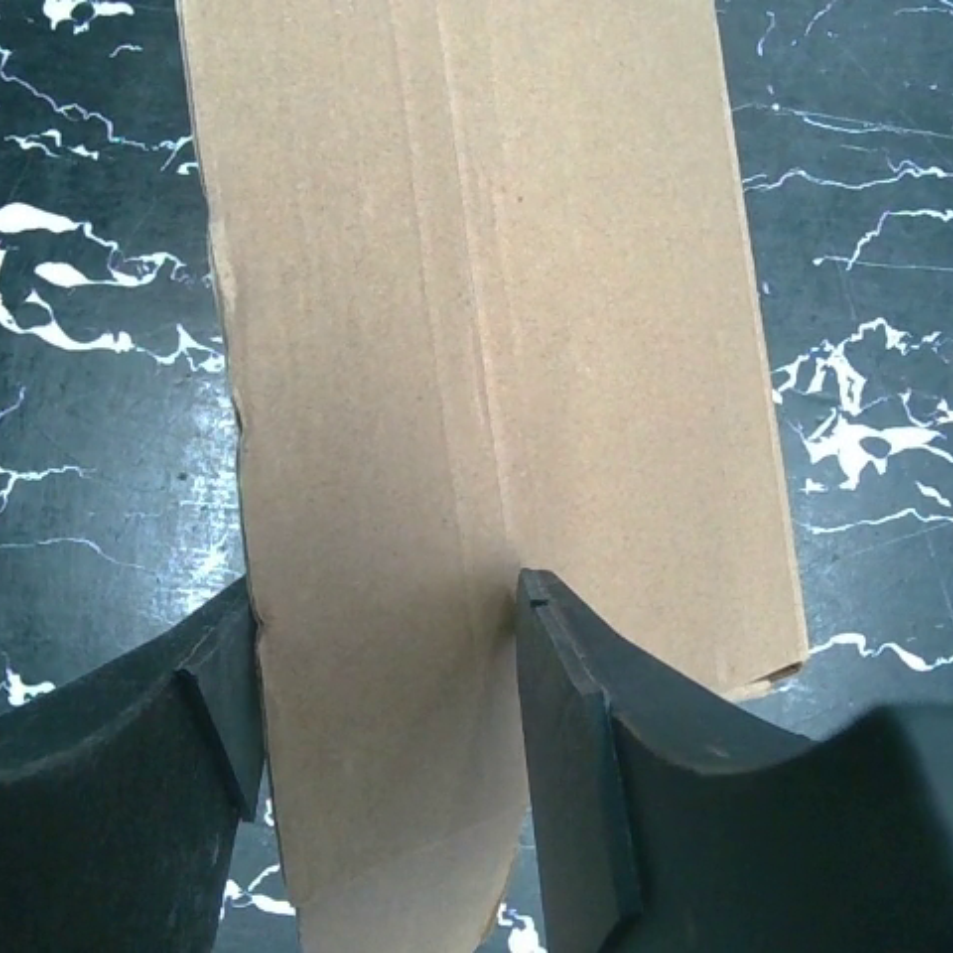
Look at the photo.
Would a 0.9in advance of the TCP along its approach vector fall short of the thin cardboard seen at 483,263?
Yes.
With respect to the gripper, is the thin cardboard seen at 483,263 located on the left or on the right? Reply in plain English.
From the hand's current position, the thin cardboard seen at 483,263 is to the right.
